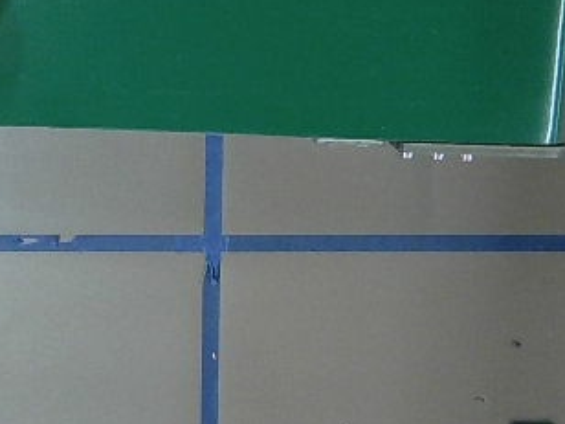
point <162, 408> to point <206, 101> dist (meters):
0.21
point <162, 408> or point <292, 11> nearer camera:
point <292, 11>
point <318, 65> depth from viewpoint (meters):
0.40
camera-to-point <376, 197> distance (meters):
0.49
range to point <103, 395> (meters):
0.51
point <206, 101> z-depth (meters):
0.39
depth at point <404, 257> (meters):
0.50
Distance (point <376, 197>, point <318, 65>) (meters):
0.12
